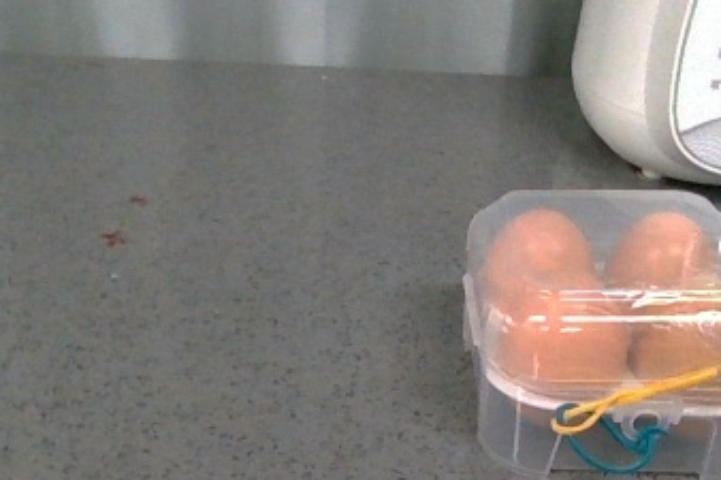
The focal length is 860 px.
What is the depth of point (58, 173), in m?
0.488
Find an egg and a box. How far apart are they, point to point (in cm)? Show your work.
Egg: at (664, 248), depth ≈ 30.1 cm
Box: at (628, 321), depth ≈ 26.4 cm
Offset in the image plane ≈ 3.6 cm
Depth offset = 30.1 - 26.4 = 3.7 cm
Distance = √(offset in the image plane² + depth offset²) = √(3.6² + 3.7²) = 5.2 cm
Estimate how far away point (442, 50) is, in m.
0.698
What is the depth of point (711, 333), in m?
0.262
